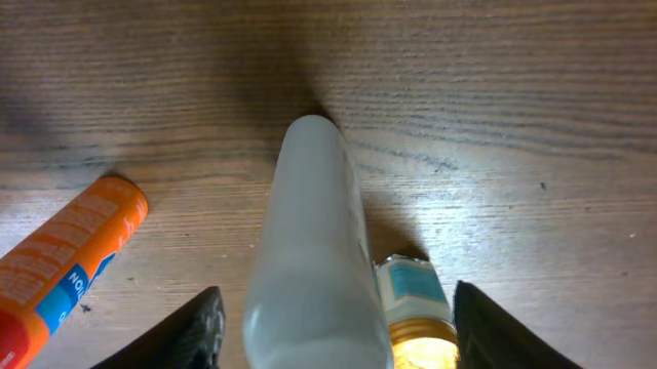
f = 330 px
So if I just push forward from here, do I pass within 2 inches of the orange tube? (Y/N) N
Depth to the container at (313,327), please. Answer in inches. 2.4 inches
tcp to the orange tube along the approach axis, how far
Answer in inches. 0.7 inches
